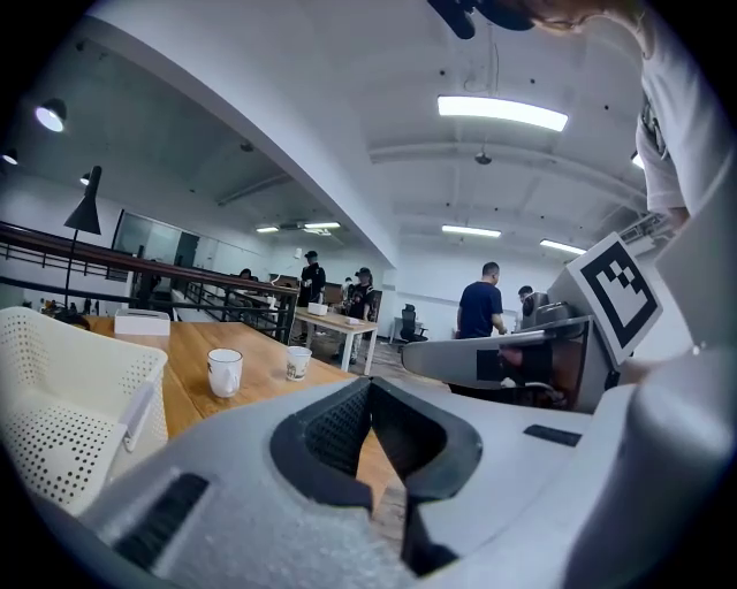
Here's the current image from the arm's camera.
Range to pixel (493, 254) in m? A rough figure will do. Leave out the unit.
4.1
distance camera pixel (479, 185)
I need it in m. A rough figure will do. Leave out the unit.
2.6
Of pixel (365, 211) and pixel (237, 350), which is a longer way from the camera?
pixel (365, 211)
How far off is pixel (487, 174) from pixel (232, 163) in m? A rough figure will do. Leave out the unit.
5.2
